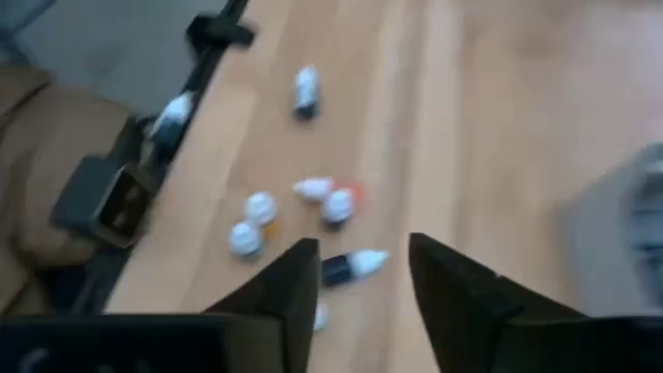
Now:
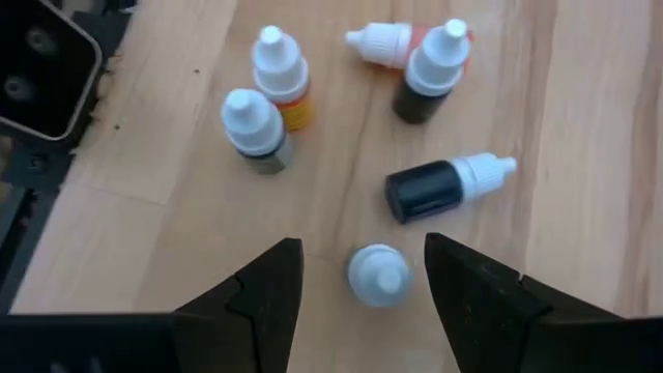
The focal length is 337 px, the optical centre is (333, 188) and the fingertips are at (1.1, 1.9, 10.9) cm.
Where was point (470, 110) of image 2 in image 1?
[364, 224]
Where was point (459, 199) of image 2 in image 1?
[354, 276]
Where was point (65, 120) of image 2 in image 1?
[131, 235]
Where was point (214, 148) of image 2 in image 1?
[219, 248]
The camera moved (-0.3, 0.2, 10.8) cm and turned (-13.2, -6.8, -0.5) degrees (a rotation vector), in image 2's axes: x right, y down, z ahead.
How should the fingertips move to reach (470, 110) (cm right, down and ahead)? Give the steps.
Same point in image 1: (364, 224)
Lens distortion: small
With the camera's turn undone = (364, 224) rotated by (13.2, 6.8, 0.5) degrees = (405, 146)
Shift in x = 405 - 470 = -65 px
Pixels from centre = 405 - 333 = 72 px
Depth = (focal length × move right - pixels from centre × move ahead) / shift = (337 × (-0.3) - 72 × 10.8) / (-65) = (-101.1 - 777.6) / (-65) = -878.7 / (-65) = 13.5 cm
Right of the camera = (x - centre x) × depth / focal length = (470 - 333) × 13.5 / 337 = 5.5 cm
Down from the camera = (y - centre y) × depth / focal length = (110 - 188) × 13.5 / 337 = -3.1 cm
Offset = (right, down, depth) - fingertips = (5.5, -3.1, 13.5) - (1.1, 1.9, 10.9) = (4.4, -5.0, 2.6) cm
Between the fingers? no
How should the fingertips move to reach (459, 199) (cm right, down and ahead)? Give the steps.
Same point in image 1: (354, 276)
Lens distortion: small
With the camera's turn undone = (354, 276) rotated by (13.2, 6.8, 0.5) degrees = (393, 197)
Shift in x = 393 - 459 = -66 px
Pixels from centre = 393 - 333 = 60 px
Depth = (focal length × move right - pixels from centre × move ahead) / shift = (337 × (-0.3) - 60 × 10.8) / (-66) = (-101.1 - 648) / (-66) = -749.1 / (-66) = 11.3 cm
Right of the camera = (x - centre x) × depth / focal length = (459 - 333) × 11.3 / 337 = 4.2 cm
Down from the camera = (y - centre y) × depth / focal length = (199 - 188) × 11.3 / 337 = 0.4 cm
Offset = (right, down, depth) - fingertips = (4.2, 0.4, 11.3) - (1.1, 1.9, 10.9) = (3.1, -1.5, 0.4) cm
Between the fingers? maybe
